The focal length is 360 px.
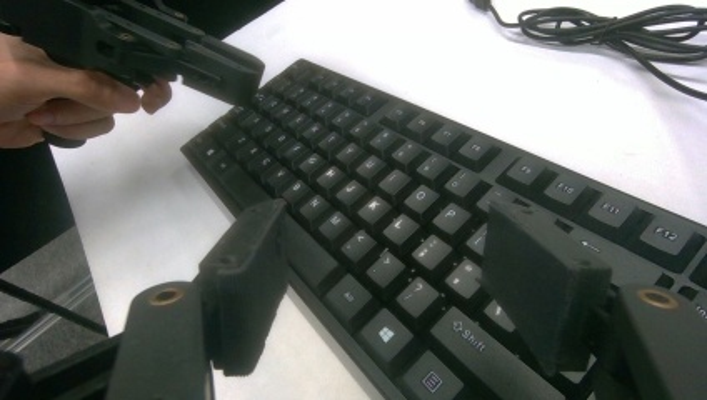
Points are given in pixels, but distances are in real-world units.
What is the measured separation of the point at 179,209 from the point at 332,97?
0.448ft

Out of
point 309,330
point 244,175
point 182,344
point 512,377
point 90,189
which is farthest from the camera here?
point 90,189

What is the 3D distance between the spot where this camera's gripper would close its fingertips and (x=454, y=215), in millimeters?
65

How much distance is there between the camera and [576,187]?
156 millimetres

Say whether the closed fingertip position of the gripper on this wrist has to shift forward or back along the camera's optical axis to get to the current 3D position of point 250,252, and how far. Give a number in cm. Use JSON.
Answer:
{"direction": "back", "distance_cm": 3.9}

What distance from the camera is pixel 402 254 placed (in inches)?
6.46

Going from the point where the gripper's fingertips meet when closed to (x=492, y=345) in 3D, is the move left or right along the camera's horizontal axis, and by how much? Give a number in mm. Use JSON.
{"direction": "right", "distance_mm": 41}

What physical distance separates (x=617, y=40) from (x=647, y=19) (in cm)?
1.7

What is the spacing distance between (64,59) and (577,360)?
269 millimetres

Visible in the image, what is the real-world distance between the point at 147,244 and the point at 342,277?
6.14 inches

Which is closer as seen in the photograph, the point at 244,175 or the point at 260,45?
the point at 244,175

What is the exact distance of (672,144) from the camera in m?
0.182

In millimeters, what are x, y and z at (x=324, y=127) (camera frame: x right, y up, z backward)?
(-19, 47, -237)

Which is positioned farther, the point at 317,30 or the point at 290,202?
the point at 317,30

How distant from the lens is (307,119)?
0.816 ft

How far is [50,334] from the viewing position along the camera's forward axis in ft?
3.520

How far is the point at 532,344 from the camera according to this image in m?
0.078

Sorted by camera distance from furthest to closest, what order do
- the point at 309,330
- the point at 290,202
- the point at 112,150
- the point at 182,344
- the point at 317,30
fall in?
the point at 317,30
the point at 112,150
the point at 290,202
the point at 309,330
the point at 182,344

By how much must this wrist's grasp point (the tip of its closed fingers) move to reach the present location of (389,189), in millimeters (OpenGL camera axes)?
(10, 12, -74)

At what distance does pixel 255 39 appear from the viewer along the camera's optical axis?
1.382ft

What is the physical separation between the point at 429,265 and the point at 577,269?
9.0cm

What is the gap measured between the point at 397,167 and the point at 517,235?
12.0 centimetres

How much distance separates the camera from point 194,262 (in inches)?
8.79

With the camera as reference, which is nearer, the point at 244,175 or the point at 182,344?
the point at 182,344

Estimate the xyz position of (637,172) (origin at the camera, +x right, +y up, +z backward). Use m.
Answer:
(0.141, 0.014, -0.177)

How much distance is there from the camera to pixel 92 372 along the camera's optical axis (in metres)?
0.061

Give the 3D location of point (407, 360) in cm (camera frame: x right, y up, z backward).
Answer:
(2.1, -6.1, -13.6)
